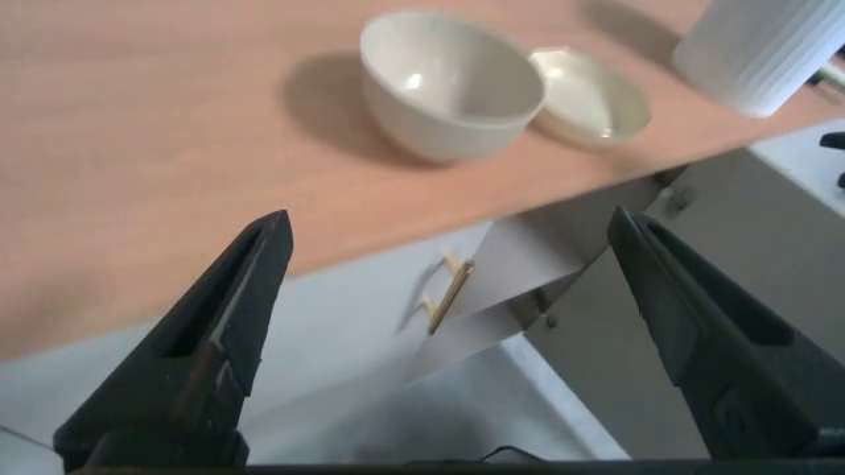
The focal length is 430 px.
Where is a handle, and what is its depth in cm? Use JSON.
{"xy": [462, 271], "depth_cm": 41.2}
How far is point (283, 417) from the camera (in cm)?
61.4
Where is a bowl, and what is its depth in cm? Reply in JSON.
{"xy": [453, 81], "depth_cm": 39.3}
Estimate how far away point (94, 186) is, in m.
0.26
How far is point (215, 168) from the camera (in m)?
0.29
